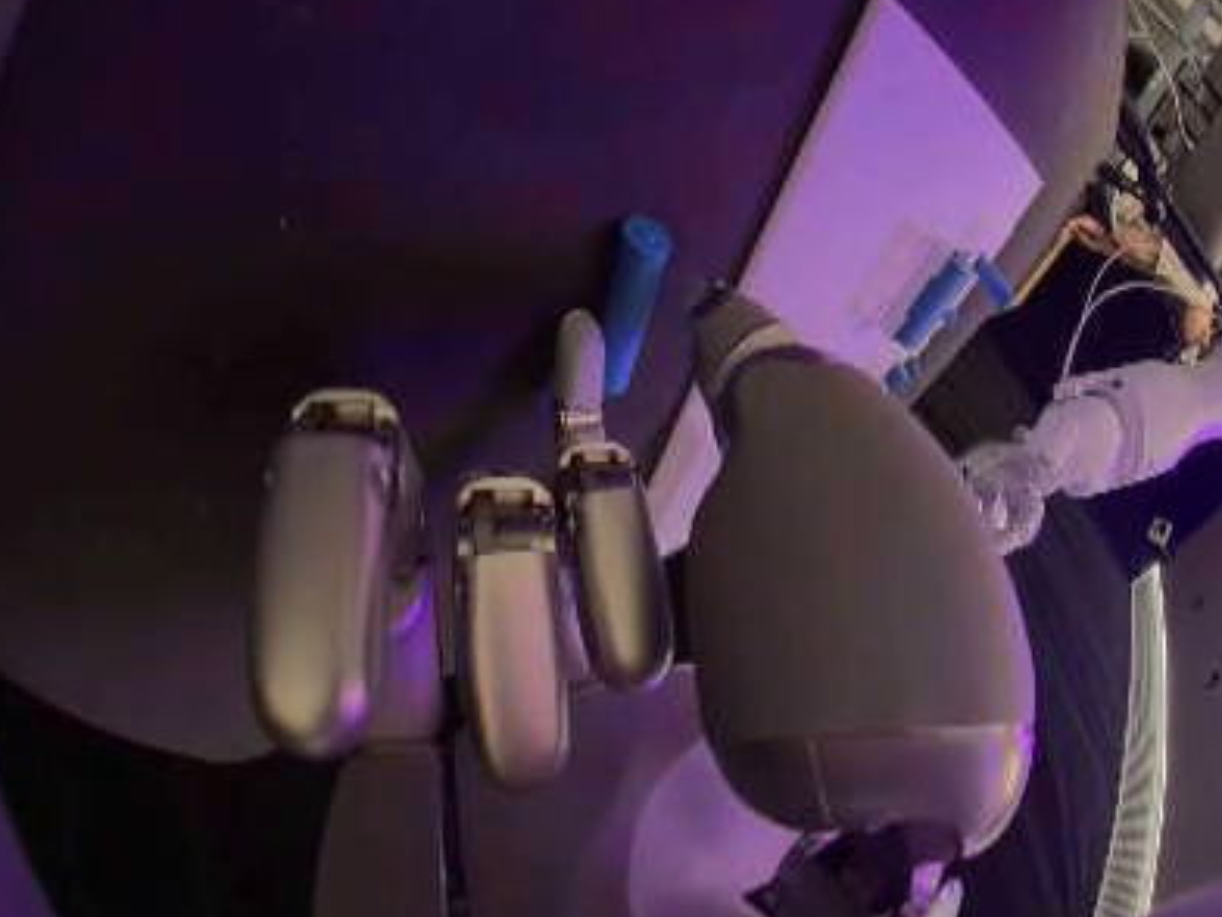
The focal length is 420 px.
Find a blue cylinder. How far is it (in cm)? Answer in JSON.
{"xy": [646, 244], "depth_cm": 11.0}
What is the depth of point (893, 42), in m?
0.106
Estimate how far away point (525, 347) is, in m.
0.125
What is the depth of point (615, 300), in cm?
12.1
